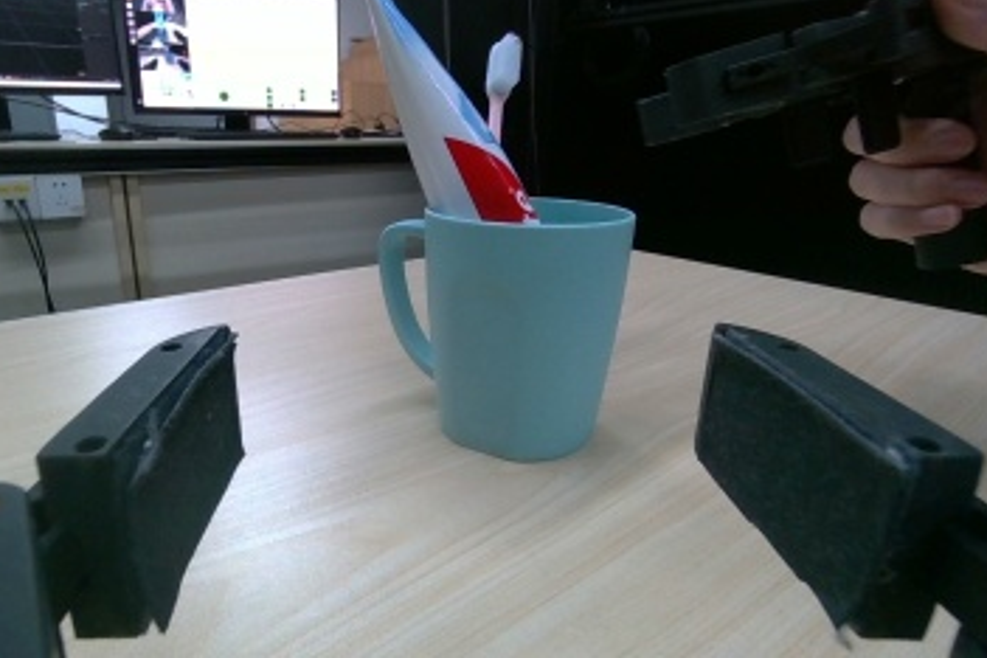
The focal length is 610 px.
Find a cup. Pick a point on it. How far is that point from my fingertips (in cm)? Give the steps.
Where the fingertips would meet: at (460, 361), depth ≈ 11.4 cm
Cup: at (524, 282), depth ≈ 22.8 cm
Ahead = object depth - fingertip depth = 22.8 - 11.4 = 11.4 cm
Right of the fingertips ≈ 3.4 cm
Down from the fingertips ≈ -2.2 cm
Total distance = √(ahead² + right² + down²) = √(11.4² + 3.4² + (-2.2)²) = 12.1 cm
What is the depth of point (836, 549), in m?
0.069
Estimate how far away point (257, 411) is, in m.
0.300
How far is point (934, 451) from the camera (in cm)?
6.0
